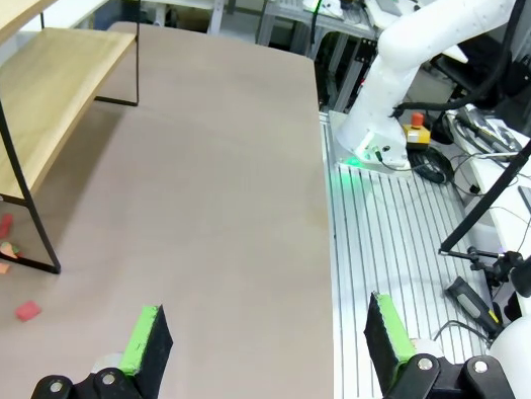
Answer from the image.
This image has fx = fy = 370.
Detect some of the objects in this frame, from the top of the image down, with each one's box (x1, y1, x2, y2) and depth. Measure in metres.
1. black handheld tool: [446, 276, 503, 339]; 0.711 m
2. red block: [15, 301, 41, 322]; 0.415 m

